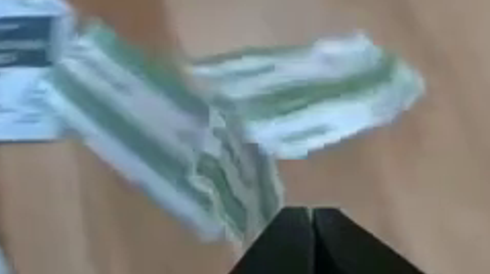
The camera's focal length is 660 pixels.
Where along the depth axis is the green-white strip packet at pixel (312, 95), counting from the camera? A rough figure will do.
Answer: 21 centimeters
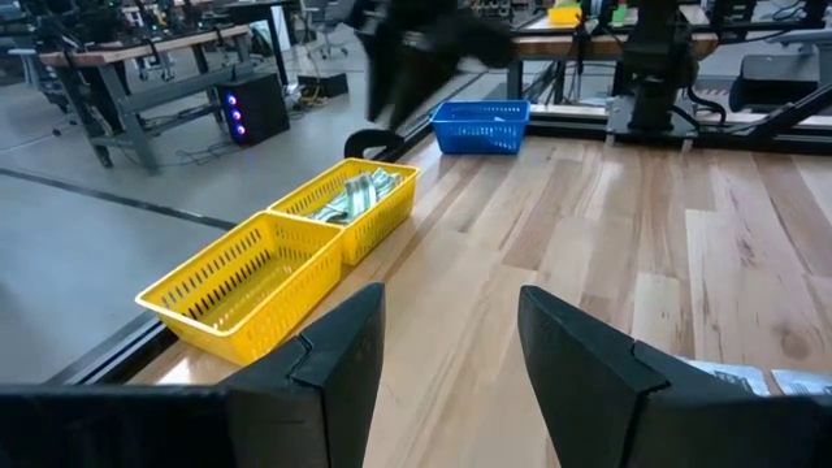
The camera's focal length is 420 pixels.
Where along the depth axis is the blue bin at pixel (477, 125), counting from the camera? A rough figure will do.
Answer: 66 centimeters
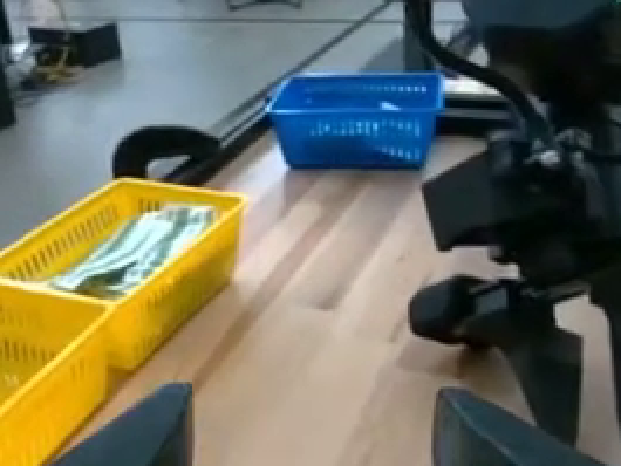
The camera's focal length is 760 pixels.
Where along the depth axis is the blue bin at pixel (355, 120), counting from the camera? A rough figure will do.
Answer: 67 centimeters
